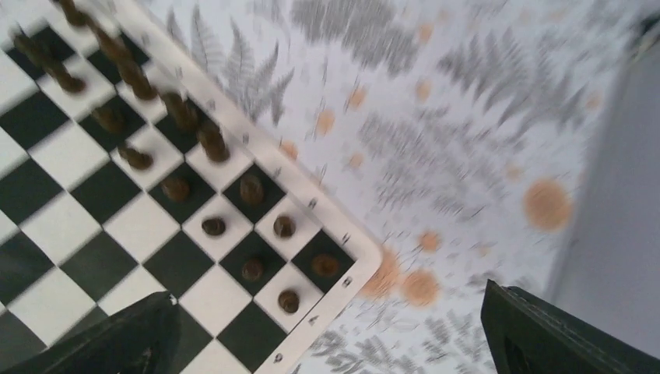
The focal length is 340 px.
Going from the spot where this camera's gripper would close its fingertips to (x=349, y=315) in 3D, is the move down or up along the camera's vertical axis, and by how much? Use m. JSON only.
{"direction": "down", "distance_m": 0.062}

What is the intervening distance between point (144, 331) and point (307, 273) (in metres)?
0.180

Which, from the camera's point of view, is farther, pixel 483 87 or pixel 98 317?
pixel 483 87

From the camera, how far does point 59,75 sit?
229mm

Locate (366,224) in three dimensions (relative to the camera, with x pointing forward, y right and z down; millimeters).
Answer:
(270, 29, 27)

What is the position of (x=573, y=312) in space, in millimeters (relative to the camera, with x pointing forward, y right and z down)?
(285, 209, 106)

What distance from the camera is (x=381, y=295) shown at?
0.864 feet

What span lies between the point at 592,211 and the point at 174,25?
40.3cm

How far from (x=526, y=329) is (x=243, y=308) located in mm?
206

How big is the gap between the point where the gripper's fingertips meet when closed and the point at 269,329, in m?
0.170

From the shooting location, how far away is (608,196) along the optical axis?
310 mm

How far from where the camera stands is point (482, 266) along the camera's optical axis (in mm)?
281

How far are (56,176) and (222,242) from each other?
12.6 centimetres

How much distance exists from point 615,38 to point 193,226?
0.452 metres

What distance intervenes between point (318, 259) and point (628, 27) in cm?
40.7

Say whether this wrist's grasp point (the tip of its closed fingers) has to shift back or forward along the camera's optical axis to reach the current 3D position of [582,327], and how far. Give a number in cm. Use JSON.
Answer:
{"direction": "back", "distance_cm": 2.9}

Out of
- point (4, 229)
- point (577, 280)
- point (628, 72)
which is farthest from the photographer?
point (628, 72)

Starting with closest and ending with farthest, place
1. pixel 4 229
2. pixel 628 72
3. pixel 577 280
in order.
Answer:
pixel 4 229 → pixel 577 280 → pixel 628 72

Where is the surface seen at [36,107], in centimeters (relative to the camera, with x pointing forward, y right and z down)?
(24.1, -21.6, -6.0)

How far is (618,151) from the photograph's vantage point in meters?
0.324

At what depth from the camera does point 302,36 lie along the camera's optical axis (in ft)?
0.942

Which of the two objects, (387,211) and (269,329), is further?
(387,211)

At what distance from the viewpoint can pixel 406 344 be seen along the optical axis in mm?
260

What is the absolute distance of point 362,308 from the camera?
25.9cm

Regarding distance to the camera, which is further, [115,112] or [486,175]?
[486,175]

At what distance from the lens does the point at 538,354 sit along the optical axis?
0.077 meters

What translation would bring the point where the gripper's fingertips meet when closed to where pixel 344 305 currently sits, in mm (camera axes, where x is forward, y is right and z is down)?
(160, 8, 54)
